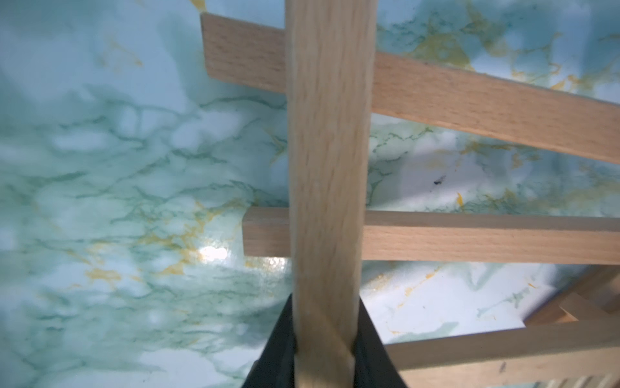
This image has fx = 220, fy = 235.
1. From this vantage point, how far off is the spot at column 86, row 164, in centimetres?
around 8.8cm
2. Need to know the nearer one: the spot at column 176, row 14 or the spot at column 184, row 315.
the spot at column 176, row 14
3. What is the distance between the camera and the spot at column 415, row 124, in centimetres?
around 11.4cm
4. Depth-wise, the spot at column 259, row 262 or the table @ column 117, row 167: which comes first?
the table @ column 117, row 167
5. Depth of the spot at column 261, row 149 from the viewer, in centimetres?
around 10.1cm
